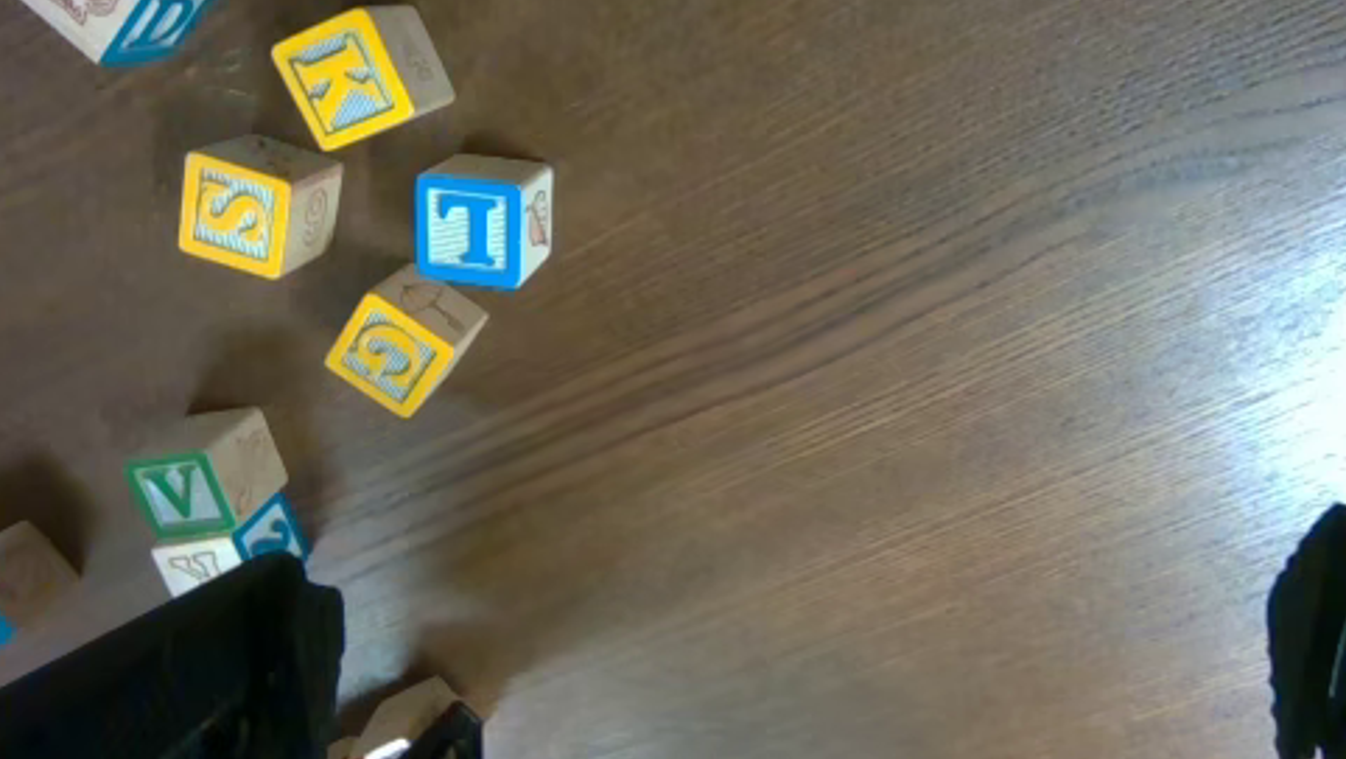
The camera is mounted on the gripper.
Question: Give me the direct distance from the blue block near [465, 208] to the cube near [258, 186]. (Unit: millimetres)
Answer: 59mm

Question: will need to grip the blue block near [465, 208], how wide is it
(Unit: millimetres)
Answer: 31mm

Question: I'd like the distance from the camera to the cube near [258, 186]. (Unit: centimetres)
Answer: 25.3cm

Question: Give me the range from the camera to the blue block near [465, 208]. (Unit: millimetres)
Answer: 252mm

